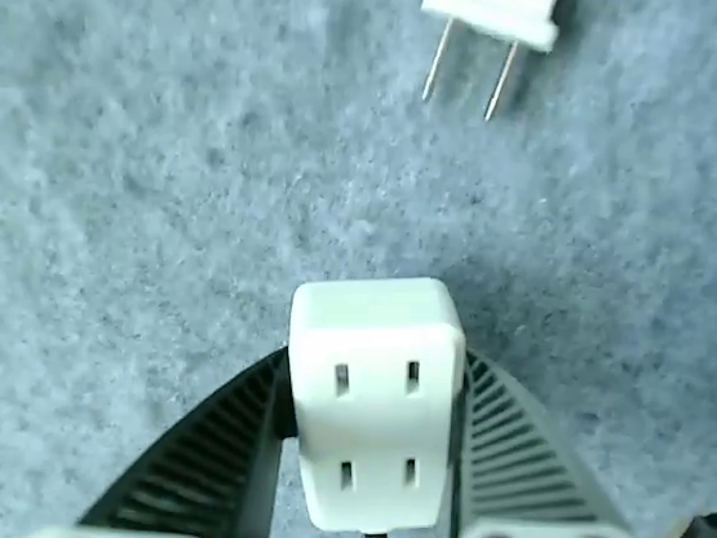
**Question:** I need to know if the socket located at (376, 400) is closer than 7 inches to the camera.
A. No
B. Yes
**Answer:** B.

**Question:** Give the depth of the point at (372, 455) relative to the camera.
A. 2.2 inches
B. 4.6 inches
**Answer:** B.

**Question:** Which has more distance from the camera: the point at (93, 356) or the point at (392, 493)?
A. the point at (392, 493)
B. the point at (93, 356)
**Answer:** B.

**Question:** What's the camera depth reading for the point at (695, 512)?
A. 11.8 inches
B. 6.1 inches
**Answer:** B.

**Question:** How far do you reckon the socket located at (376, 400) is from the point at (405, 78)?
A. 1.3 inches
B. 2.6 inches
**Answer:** B.

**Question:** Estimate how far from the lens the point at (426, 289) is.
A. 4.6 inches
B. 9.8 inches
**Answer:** A.

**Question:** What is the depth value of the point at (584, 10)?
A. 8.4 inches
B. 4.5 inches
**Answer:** B.

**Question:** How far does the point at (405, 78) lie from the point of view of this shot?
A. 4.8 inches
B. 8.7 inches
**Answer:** A.

